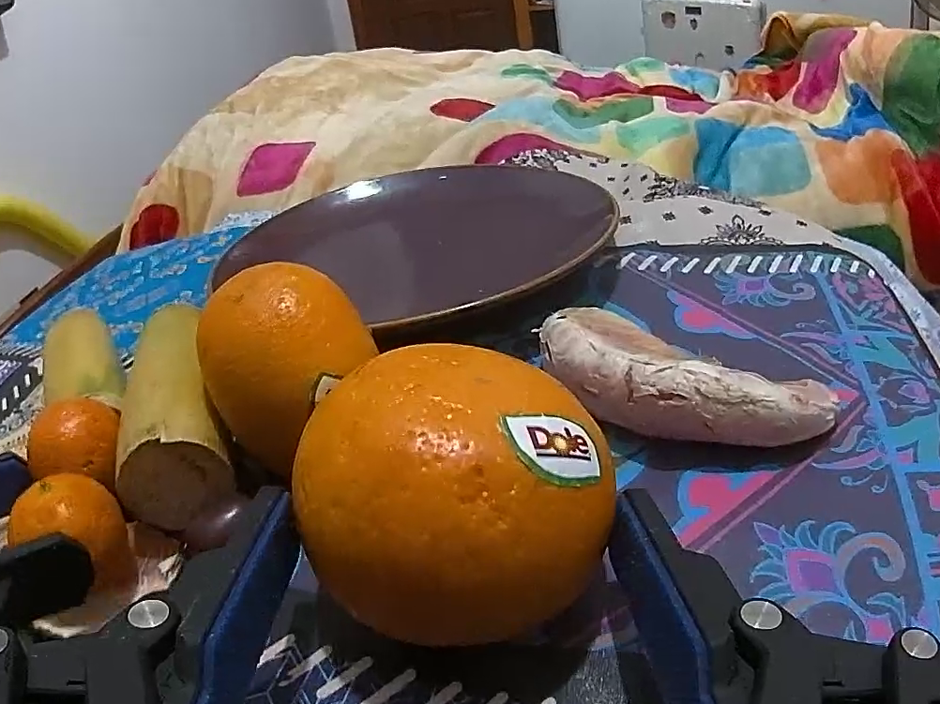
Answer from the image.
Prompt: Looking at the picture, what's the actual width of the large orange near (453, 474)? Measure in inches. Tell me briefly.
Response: Probably around 2.3 in.

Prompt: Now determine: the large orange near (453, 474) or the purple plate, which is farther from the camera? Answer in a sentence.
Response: My answer is the purple plate.

